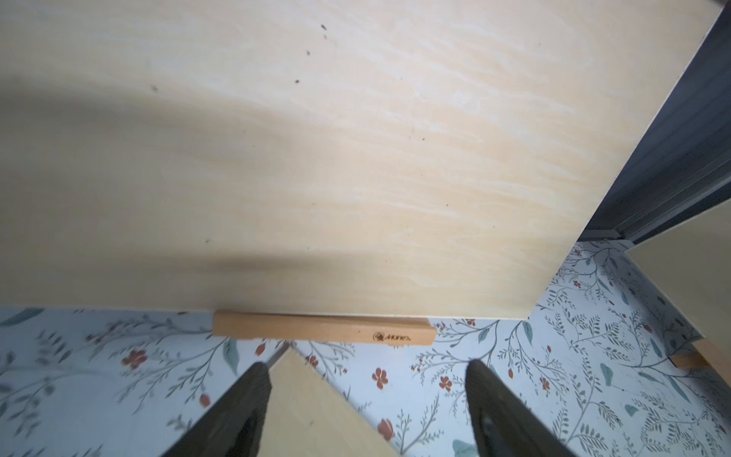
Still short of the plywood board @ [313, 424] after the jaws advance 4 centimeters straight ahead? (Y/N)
Y

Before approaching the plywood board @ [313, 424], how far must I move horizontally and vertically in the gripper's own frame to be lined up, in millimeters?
left: 44 millimeters / down: 150 millimeters

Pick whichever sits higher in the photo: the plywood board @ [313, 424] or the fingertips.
the fingertips

